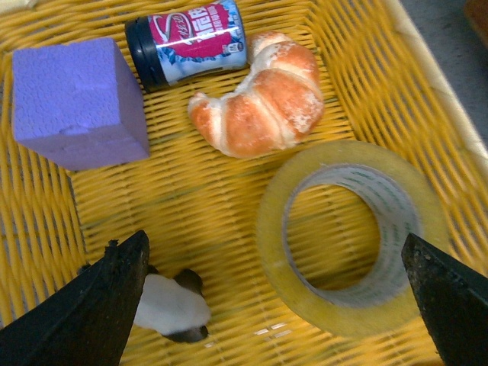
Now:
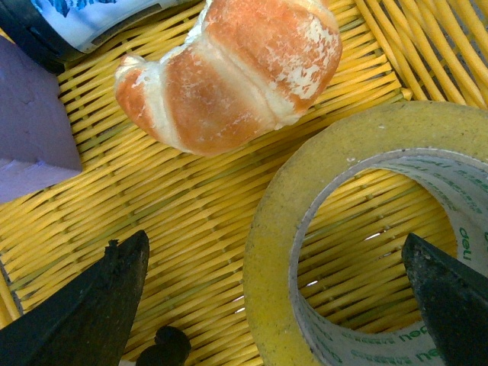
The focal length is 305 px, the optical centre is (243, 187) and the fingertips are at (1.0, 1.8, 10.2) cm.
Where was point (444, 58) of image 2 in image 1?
[379, 127]
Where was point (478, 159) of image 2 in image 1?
[386, 174]
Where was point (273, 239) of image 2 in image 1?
[276, 199]
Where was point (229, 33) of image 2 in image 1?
[268, 91]
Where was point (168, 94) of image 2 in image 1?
[227, 116]
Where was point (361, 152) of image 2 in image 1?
[328, 161]
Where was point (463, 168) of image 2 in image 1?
[379, 179]
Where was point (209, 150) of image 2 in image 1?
[241, 153]
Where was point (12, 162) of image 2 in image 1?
[130, 136]
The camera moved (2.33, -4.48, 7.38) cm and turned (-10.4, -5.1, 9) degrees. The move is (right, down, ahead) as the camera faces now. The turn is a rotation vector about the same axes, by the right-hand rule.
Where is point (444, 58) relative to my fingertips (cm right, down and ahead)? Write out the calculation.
Match in image 1: (379, 127)
Lens distortion: small
Without the rotation = (379, 127) rotated by (10.4, 5.1, -9) degrees = (406, 37)
Parallax in x = 406 - 444 = -38 px
Pixels from centre = 406 - 243 = 163 px
Depth = (focal length * move right - pixels from centre * move ahead) / parallax = (305 * 2.33 - 163 * 7.38) / (-38) = (710.65 - 1202.94) / (-38) = -492.29 / (-38) = 13.0 cm
Right of the camera = (x - centre x) * depth / focal length = (444 - 243) * 13.0 / 305 = 8.6 cm
Down from the camera = (y - centre y) * depth / focal length = (58 - 187) * 13.0 / 305 = -5.5 cm
Offset = (right, down, depth) - fingertips = (8.6, -5.5, 13.0) - (1.0, 1.8, 10.2) = (7.6, -7.3, 2.8) cm
If I closed now, would that point be between the fingertips? no
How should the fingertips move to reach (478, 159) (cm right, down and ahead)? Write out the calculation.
Match in image 1: (386, 174)
Lens distortion: small
Without the rotation = (386, 174) rotated by (10.4, 5.1, -9) degrees = (417, 89)
Parallax in y = 89 - 159 = -70 px
Pixels from centre = 89 - 187 = -98 px
Depth = (focal length * move down - pixels from centre * move ahead) / parallax = (305 * (-4.48) - (-98) * 7.38) / (-70) = (-1366.4 - (-723.24)) / (-70) = -643.16 / (-70) = 9.2 cm
Right of the camera = (x - centre x) * depth / focal length = (478 - 243) * 9.2 / 305 = 7.1 cm
Down from the camera = (y - centre y) * depth / focal length = (159 - 187) * 9.2 / 305 = -0.8 cm
Offset = (right, down, depth) - fingertips = (7.1, -0.8, 9.2) - (1.0, 1.8, 10.2) = (6.1, -2.6, -1.0) cm
If I closed now, would that point be between the fingertips? no
